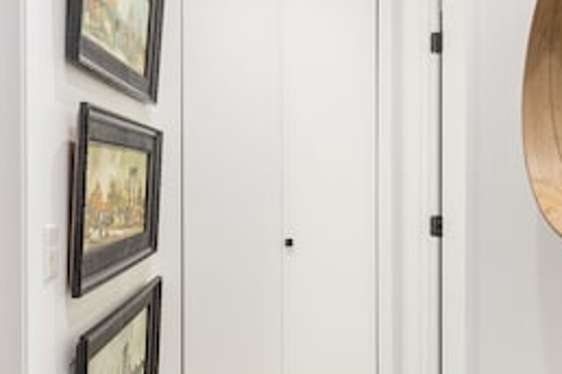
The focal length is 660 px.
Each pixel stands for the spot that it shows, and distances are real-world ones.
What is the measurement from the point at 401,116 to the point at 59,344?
1.70 metres

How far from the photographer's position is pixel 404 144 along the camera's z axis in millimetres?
2773

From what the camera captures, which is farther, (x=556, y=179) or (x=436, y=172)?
(x=436, y=172)

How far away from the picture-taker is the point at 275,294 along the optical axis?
2.90m

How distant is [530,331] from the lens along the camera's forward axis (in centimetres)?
136

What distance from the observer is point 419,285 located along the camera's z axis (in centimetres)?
273

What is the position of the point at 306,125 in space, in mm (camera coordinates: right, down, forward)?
(110, -275, 2871)

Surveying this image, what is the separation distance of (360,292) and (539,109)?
1.83 m

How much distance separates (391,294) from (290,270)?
0.45 metres

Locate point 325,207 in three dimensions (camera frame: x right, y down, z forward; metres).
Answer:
(0.20, 0.09, 2.89)

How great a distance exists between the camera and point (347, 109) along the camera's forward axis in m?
2.87

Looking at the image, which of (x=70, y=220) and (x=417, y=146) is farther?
(x=417, y=146)

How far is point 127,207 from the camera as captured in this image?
2.16 meters

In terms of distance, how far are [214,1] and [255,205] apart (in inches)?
35.9

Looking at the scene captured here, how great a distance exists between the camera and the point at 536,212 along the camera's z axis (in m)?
1.32

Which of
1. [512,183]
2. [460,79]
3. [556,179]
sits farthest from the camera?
[460,79]

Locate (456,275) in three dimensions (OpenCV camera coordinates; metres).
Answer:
(0.71, 0.35, 2.66)

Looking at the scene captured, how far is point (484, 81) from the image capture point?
1.59 metres

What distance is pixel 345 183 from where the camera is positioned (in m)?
2.88

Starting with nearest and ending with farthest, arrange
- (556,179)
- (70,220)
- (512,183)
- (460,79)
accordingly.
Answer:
1. (556,179)
2. (512,183)
3. (70,220)
4. (460,79)

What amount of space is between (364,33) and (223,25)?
62 centimetres

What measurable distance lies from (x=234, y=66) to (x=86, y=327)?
1.40 m

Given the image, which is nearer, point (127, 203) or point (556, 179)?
point (556, 179)
